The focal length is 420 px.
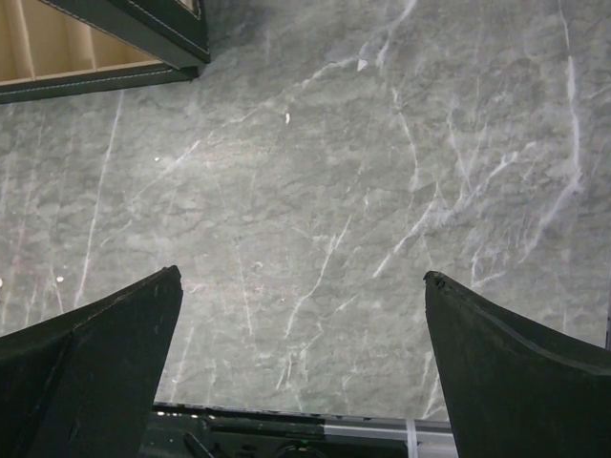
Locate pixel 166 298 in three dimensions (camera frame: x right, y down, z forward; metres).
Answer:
(-0.046, 0.023, 0.137)

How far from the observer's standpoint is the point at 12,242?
43.6 centimetres

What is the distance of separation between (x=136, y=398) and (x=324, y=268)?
26.6cm

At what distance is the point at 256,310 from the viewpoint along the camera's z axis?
1.296ft

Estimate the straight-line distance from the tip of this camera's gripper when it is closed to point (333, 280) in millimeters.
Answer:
227

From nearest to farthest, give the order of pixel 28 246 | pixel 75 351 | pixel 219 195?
1. pixel 75 351
2. pixel 219 195
3. pixel 28 246

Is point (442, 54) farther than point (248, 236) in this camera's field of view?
No

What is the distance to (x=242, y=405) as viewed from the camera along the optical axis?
41.8cm

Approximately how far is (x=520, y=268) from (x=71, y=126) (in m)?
0.427

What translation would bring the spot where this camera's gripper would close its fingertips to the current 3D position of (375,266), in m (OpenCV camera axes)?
(0.064, 0.015, 0.214)

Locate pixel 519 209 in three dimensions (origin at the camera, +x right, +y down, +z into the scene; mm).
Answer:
(174, -16, 330)

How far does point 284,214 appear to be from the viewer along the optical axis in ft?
1.216

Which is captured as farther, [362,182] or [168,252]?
[168,252]

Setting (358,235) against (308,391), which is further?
(308,391)

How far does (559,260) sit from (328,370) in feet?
0.732

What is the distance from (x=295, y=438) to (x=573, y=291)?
28.6 cm

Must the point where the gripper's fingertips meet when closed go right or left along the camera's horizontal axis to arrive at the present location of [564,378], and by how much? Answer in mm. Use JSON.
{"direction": "right", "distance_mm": 43}

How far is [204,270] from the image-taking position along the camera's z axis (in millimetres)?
398

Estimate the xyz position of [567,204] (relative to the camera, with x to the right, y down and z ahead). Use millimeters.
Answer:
(208, -19, 322)

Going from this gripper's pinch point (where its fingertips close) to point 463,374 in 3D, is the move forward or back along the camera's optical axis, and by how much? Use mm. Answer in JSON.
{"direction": "back", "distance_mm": 41}

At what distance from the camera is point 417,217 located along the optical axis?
1.141ft

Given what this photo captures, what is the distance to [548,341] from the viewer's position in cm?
8.2

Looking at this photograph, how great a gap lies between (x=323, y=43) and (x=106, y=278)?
1.006 ft

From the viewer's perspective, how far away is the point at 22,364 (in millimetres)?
72

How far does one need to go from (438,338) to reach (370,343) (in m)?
0.258

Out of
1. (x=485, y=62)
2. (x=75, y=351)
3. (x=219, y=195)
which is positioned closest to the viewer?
(x=75, y=351)

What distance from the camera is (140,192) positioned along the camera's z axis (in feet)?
1.297
